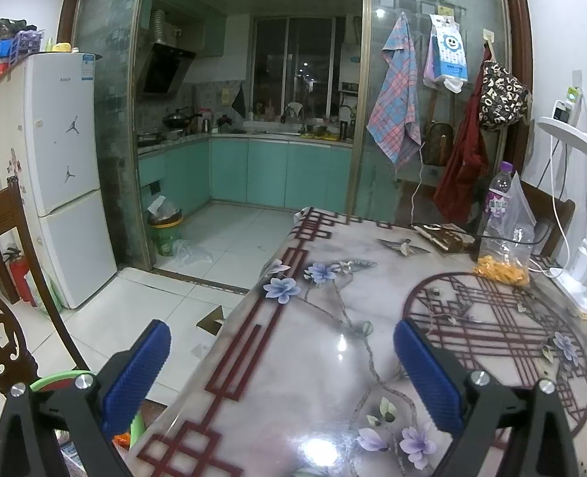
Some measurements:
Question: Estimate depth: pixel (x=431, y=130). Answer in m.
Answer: 0.943 m or so.

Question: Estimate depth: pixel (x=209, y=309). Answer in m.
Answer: 1.407 m or so.

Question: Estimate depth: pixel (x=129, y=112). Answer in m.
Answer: 1.216 m or so.

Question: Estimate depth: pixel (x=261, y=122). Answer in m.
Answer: 2.943 m or so.

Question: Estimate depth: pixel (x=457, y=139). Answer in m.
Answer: 0.906 m or so.

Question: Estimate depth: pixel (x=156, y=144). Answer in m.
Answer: 1.824 m or so.

